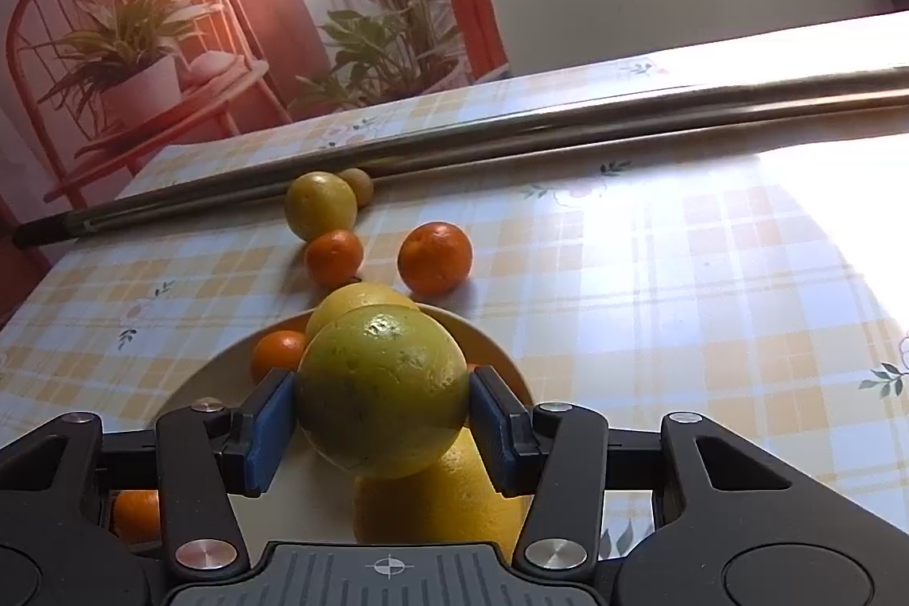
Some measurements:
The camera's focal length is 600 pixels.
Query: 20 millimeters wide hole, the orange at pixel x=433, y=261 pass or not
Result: No.
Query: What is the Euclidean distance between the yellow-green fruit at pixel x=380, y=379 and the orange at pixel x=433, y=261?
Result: 173 millimeters.
